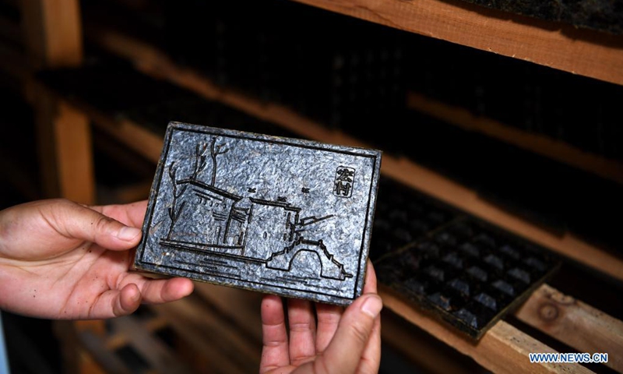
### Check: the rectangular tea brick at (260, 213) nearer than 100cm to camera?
yep

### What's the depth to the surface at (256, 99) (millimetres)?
It's about 987mm away.

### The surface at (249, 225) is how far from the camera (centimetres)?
Close to 66.5cm.

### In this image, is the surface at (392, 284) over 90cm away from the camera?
nope

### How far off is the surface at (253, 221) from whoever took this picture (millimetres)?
Approximately 666mm.

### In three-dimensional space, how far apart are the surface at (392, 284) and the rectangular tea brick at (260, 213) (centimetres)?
12.1cm or so.

